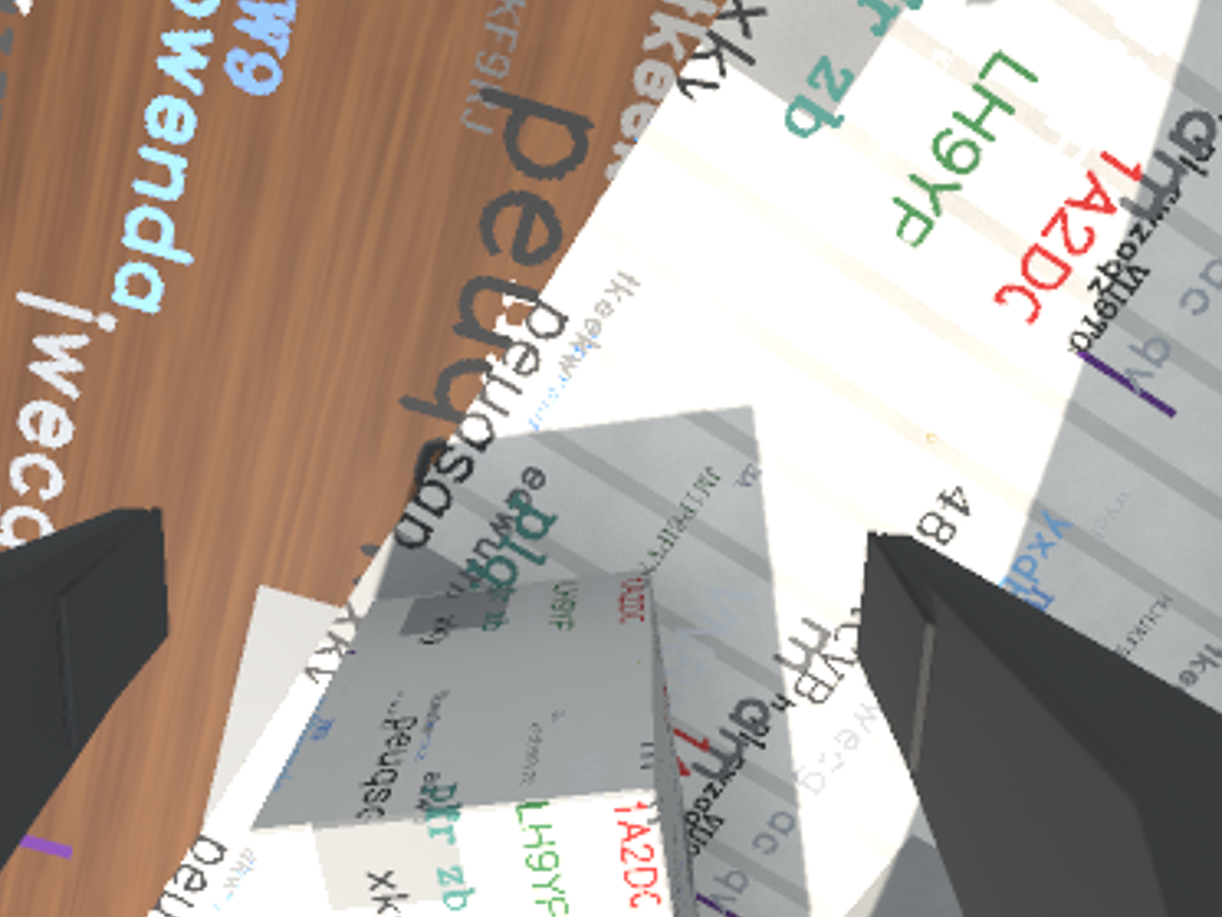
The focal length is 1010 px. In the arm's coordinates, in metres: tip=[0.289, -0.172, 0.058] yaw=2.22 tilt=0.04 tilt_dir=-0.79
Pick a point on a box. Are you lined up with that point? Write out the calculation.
Box: pixel (494, 869)
Spot straight below the gripper: (582, 331)
Gap right in the picture ≈ -0.008 m
Gap up in the picture ≈ -0.082 m
Picture right, in the arm's axes = (cos(yaw), sin(yaw)) = (cos(2.22), sin(2.22)) = (-0.605, 0.797)
Picture up, in the arm's axes = (-sin(yaw), cos(yaw)) = (-0.797, -0.605)
Move = gap right × picture right + gap up × picture up = -0.008 × (-0.605, 0.797) + (-0.082) × (-0.797, -0.605) = (0.070, 0.043) m
Goal = tip + move = (0.289, -0.172) + (0.070, 0.043) = (0.359, -0.129) m
Distance to move = √(0.070² + 0.043²) = 0.082 m
Lined up (within 0.02 m)? 0.082 ≥ 0.02, so no
